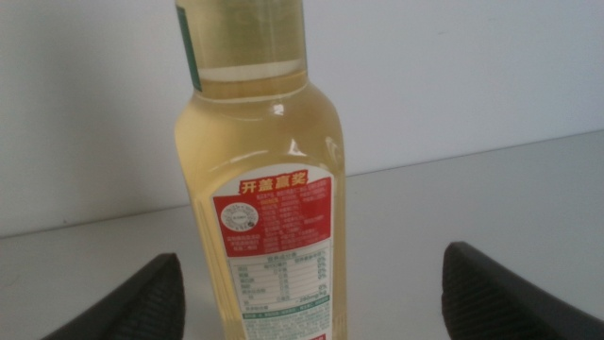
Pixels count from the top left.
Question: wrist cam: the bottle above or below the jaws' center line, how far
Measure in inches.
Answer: The gripper's vertical error to the bottle, expressed in its own frame, is 1.1 inches up.

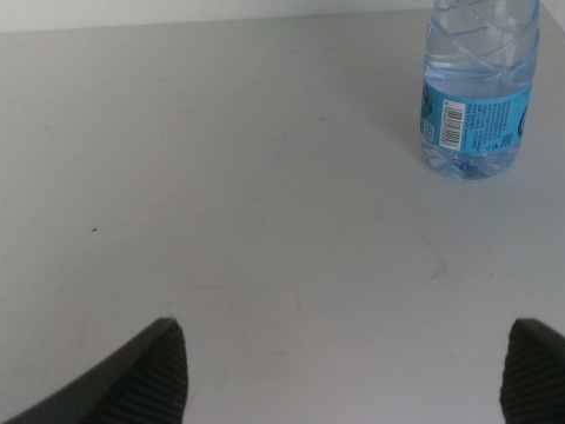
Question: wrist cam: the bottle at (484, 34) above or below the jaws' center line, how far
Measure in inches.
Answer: The gripper's vertical error to the bottle, expressed in its own frame, is 2.5 inches up.

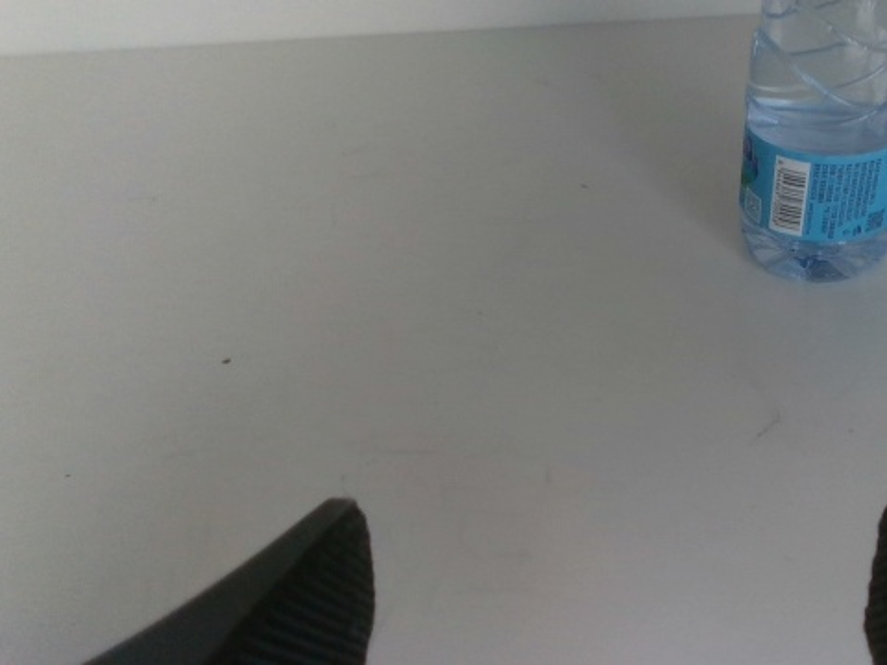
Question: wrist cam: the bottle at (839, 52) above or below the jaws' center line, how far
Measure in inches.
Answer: The gripper's vertical error to the bottle, expressed in its own frame, is 2.5 inches up.

